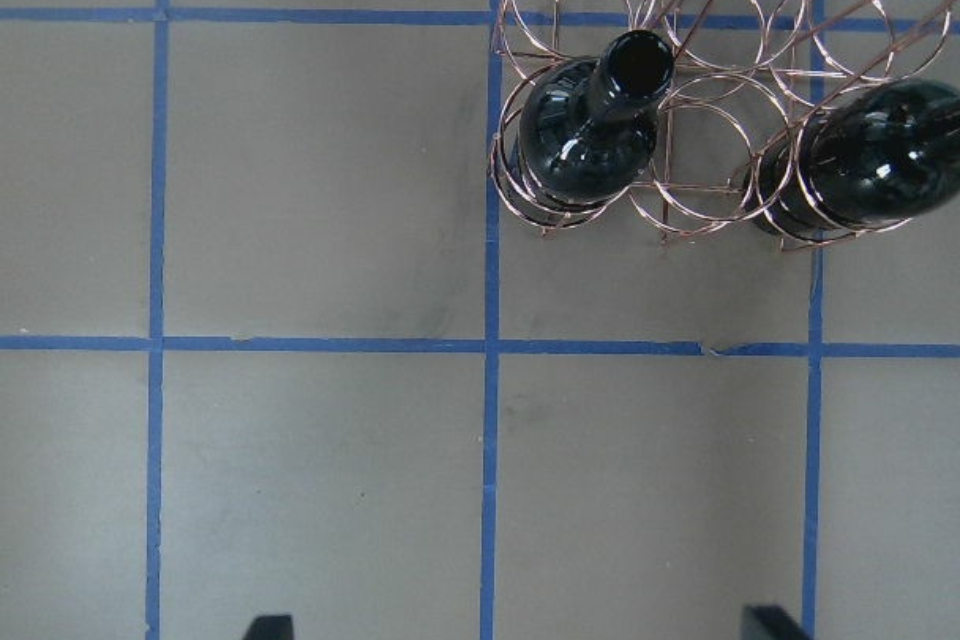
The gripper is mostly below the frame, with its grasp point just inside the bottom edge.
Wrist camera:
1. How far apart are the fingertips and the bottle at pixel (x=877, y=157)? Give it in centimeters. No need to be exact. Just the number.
33
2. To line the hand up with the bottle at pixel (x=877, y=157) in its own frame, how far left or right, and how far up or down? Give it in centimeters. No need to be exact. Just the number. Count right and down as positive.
(20, -14)
